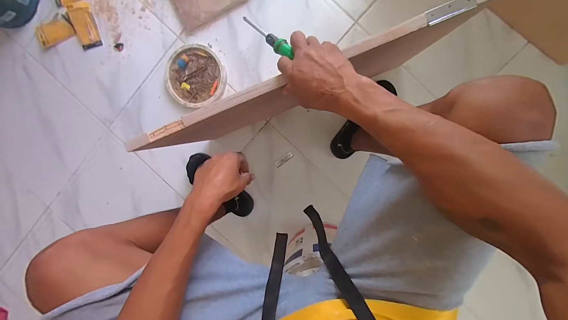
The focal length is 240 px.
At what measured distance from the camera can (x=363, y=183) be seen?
0.430 meters

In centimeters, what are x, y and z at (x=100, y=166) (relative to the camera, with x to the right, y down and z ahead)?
(-62.8, 2.3, 82.3)

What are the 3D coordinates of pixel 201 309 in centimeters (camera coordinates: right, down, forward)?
(-12.4, 22.5, 36.3)

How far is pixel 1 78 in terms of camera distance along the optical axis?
0.829m

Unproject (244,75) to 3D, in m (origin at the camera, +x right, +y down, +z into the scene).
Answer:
(-0.126, -0.266, 0.762)

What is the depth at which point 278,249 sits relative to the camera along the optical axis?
464 millimetres

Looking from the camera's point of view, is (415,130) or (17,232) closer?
(415,130)

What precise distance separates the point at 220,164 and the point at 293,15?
56.4cm

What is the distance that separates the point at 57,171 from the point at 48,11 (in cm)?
56.3

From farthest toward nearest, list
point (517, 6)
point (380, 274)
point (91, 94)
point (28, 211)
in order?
1. point (28, 211)
2. point (91, 94)
3. point (517, 6)
4. point (380, 274)

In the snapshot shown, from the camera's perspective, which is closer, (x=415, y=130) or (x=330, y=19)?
(x=415, y=130)

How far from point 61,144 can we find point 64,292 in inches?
29.23

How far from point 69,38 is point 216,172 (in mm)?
841

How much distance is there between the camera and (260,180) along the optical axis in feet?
2.554

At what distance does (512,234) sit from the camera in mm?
206

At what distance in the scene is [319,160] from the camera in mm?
769

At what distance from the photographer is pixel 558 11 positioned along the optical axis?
55.0 cm

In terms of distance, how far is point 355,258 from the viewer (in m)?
0.367

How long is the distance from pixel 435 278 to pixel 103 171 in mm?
973

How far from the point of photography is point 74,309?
1.014 feet

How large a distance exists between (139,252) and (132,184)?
58.0cm

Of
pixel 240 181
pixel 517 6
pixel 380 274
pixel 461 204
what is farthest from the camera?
pixel 517 6
